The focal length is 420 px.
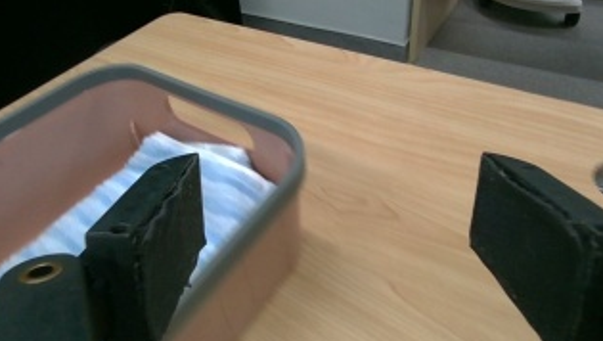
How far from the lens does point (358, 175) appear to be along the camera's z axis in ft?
1.055

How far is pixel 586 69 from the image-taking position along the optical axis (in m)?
1.352

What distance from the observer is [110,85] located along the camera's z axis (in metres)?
0.301

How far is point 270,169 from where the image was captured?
10.19 inches

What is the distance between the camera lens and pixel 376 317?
0.795ft

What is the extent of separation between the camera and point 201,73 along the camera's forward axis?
448 millimetres

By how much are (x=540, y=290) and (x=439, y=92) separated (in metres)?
0.336

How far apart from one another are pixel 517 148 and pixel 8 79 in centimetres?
141.9

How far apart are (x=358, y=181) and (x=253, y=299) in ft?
0.417

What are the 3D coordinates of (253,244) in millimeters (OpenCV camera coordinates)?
(-22, 34, 195)

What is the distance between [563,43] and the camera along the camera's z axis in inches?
57.88

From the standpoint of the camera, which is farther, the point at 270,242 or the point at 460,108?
the point at 460,108

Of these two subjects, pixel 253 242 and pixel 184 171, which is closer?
pixel 184 171

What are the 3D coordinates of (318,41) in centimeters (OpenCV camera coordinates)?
(6.7, -50.2, 159.6)

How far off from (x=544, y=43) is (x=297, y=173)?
5.317 ft

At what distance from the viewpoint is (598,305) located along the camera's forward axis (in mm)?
67

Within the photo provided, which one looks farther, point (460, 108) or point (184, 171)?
point (460, 108)

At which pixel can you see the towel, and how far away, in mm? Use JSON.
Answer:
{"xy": [230, 192], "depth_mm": 256}
